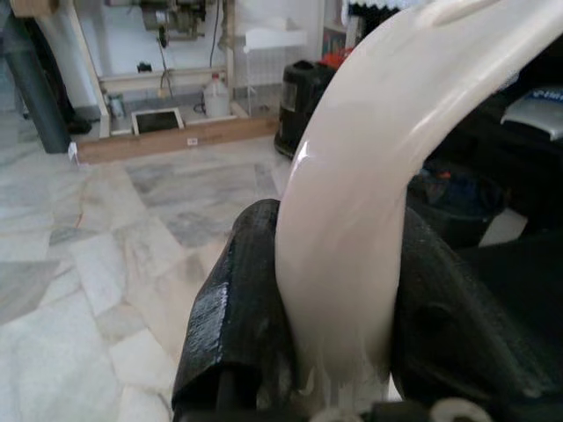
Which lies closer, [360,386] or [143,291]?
[360,386]

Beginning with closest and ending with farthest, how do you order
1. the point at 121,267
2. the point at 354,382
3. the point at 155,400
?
1. the point at 354,382
2. the point at 155,400
3. the point at 121,267

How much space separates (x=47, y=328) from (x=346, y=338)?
1.085m

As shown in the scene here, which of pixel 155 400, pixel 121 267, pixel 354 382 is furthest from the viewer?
pixel 121 267

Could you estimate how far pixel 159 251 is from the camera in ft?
3.729

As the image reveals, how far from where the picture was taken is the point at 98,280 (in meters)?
1.038

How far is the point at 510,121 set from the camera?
94.0cm

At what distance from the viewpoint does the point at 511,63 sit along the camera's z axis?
0.226 ft

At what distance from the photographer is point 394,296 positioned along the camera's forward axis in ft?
0.202

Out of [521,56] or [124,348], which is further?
[124,348]

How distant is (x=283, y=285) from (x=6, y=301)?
1212 mm

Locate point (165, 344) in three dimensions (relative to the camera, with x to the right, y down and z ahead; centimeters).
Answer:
(-28.9, 34.2, 87.2)

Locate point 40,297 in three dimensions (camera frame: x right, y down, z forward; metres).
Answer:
(-0.676, 0.257, 0.984)

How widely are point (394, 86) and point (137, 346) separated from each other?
37.45 inches

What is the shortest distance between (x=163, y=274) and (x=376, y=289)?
107.9cm

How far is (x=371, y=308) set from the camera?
60mm

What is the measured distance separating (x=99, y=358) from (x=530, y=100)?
4.140 ft

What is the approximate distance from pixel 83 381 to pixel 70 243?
51.7 cm

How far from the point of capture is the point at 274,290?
0.062m

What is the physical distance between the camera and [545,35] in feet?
0.221

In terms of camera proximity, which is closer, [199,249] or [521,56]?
[521,56]

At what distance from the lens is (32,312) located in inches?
37.17

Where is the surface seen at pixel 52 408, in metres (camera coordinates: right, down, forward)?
(-0.493, 0.434, 0.759)
